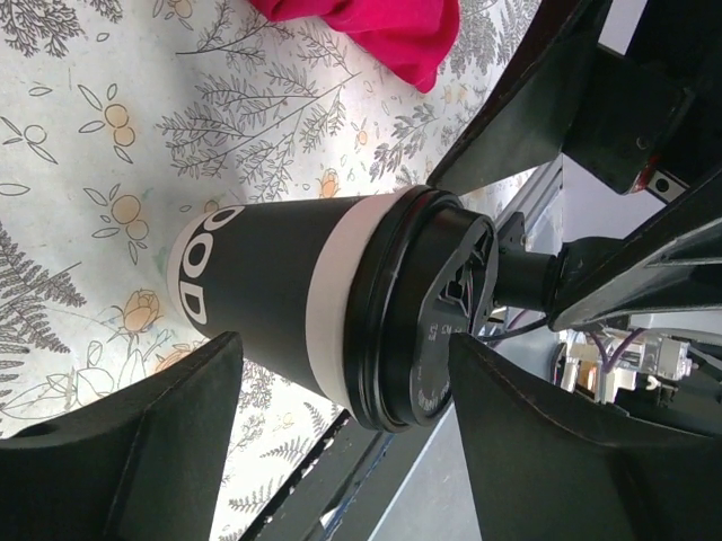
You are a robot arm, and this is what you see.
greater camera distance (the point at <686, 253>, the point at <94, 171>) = point at <94, 171>
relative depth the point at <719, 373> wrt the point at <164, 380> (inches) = 42.8
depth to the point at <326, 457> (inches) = 13.2
